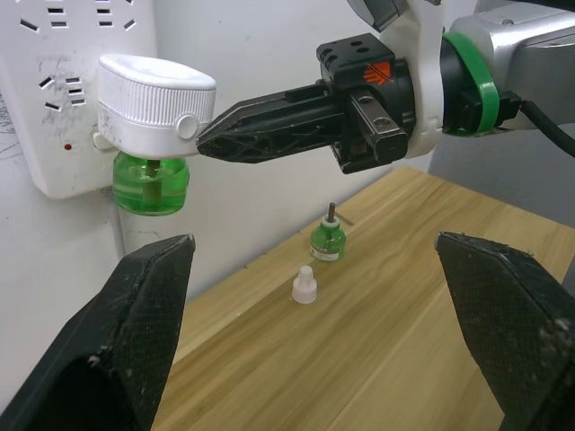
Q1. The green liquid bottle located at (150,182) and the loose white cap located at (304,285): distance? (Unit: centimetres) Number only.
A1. 25.7

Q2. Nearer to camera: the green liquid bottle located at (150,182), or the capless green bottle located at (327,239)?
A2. green liquid bottle

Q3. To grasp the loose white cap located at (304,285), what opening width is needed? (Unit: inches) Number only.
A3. 1.1

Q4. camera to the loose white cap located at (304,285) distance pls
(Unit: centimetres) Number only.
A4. 42.0

